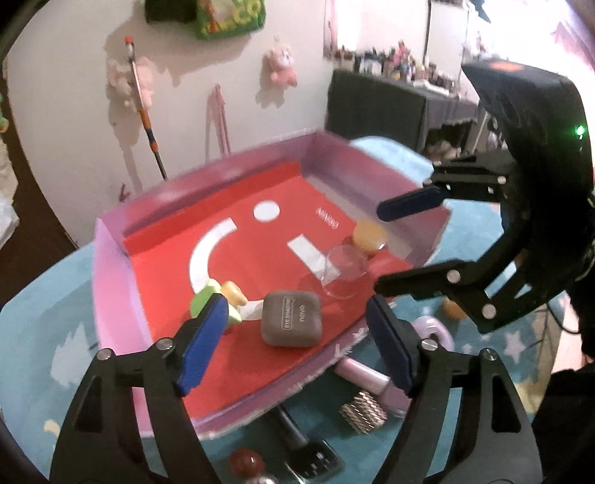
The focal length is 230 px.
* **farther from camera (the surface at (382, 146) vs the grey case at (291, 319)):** the surface at (382, 146)
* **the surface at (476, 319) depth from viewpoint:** 80 millimetres
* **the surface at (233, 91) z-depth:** 981 millimetres
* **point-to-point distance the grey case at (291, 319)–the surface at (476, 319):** 131 millimetres
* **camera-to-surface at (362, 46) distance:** 1133 millimetres
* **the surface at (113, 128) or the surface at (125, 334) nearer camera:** the surface at (125, 334)
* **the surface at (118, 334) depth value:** 126 millimetres
